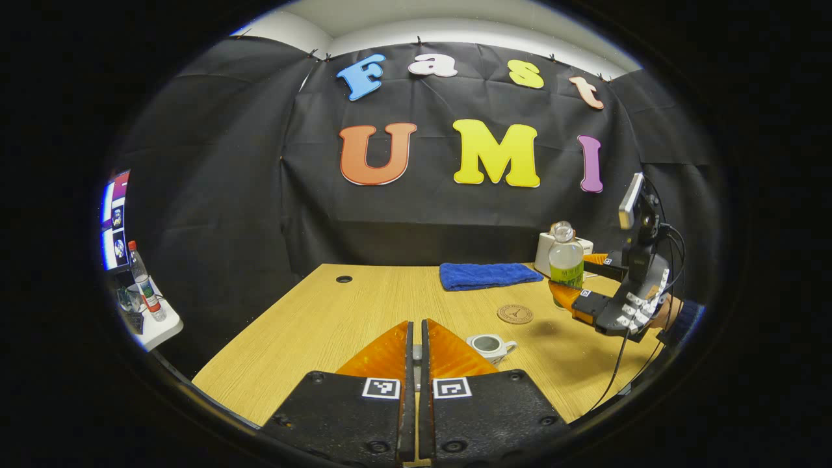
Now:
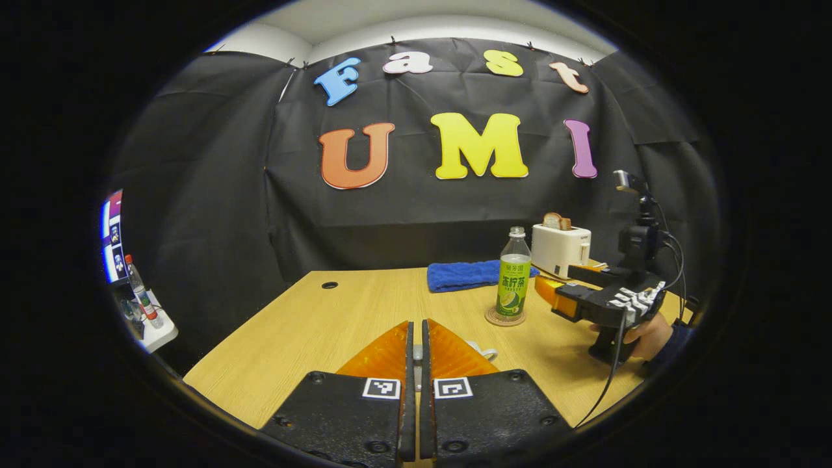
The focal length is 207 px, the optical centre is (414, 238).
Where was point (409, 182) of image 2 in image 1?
[427, 184]
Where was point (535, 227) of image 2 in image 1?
[542, 236]
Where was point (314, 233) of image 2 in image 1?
[328, 227]
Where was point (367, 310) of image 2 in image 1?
[385, 305]
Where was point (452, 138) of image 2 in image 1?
[471, 144]
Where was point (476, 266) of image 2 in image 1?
[485, 268]
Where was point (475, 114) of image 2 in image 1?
[495, 122]
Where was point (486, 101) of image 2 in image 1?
[506, 110]
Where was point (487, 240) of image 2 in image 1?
[497, 244]
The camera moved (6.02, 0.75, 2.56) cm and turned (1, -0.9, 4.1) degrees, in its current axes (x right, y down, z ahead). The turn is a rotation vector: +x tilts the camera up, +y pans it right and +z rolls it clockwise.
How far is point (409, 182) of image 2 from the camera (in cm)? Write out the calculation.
Match in image 1: (427, 184)
Lens distortion: too large to triangulate
Depth ≈ 68.9 cm
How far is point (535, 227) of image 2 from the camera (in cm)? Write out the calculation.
Match in image 1: (542, 236)
Lens distortion: too large to triangulate
Depth ≈ 60.3 cm
